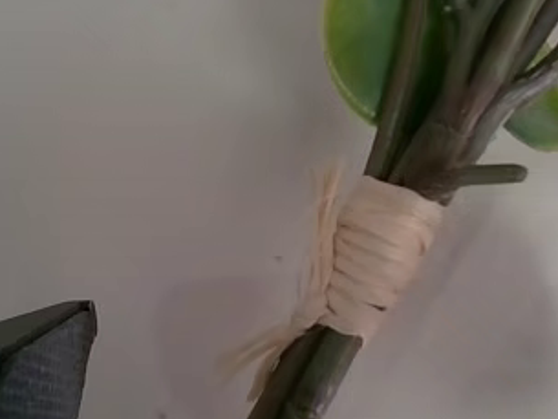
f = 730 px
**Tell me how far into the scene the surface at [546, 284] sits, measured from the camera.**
Roughly 4.6 inches.

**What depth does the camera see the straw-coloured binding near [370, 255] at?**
Roughly 3.9 inches.

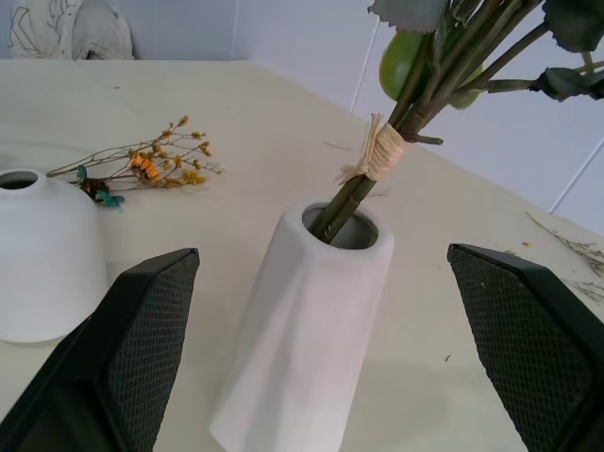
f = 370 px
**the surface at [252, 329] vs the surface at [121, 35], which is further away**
The surface at [121, 35].

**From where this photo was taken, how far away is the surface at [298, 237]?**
Roughly 5.9 inches.

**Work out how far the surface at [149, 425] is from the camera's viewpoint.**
Roughly 2.7 inches.

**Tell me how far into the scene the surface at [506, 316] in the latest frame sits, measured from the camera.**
Roughly 3.0 inches.

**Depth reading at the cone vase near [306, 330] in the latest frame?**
Roughly 6.2 inches.

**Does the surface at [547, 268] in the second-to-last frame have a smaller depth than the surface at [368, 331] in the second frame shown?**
Yes.

